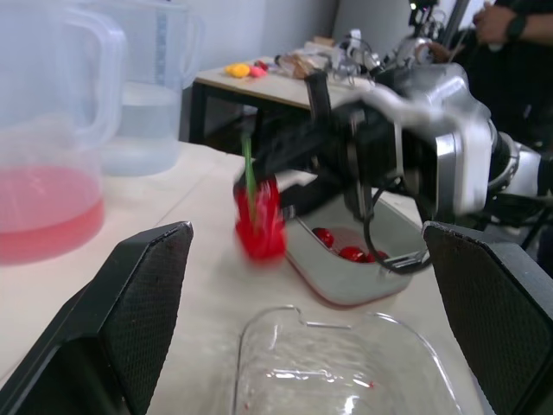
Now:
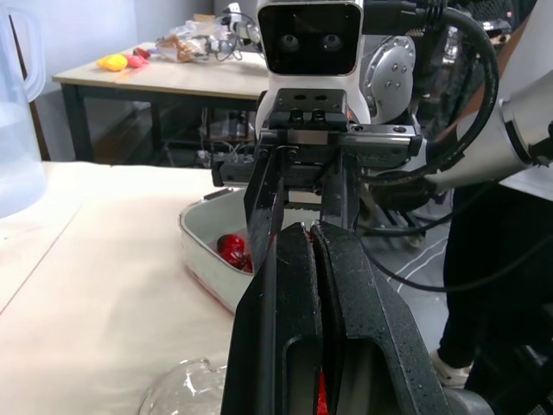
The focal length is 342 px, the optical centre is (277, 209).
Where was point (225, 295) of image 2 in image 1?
[314, 274]
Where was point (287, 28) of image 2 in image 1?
moved
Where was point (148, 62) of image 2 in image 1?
[266, 74]
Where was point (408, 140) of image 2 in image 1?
moved
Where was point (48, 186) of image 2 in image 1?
[177, 160]
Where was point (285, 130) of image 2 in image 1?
moved
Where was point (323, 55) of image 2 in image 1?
moved
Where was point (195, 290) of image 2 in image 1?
[286, 266]
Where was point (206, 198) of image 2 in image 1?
hidden
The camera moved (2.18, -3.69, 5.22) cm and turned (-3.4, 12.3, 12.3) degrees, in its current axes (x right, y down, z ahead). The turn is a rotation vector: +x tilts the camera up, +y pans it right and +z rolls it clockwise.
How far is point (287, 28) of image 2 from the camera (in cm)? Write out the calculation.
Same point in image 1: it moved, so can't triangulate
Estimated depth ≈ 14.6 cm
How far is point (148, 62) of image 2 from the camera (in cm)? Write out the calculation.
Same point in image 1: (266, 74)
Lens distortion: small
With the camera's turn undone = (266, 74) rotated by (3.4, -12.3, -12.3) degrees = (157, 58)
Disparity in x = 157 − 148 = 9 px, too small to triangulate
Estimated depth ≈ 133.4 cm
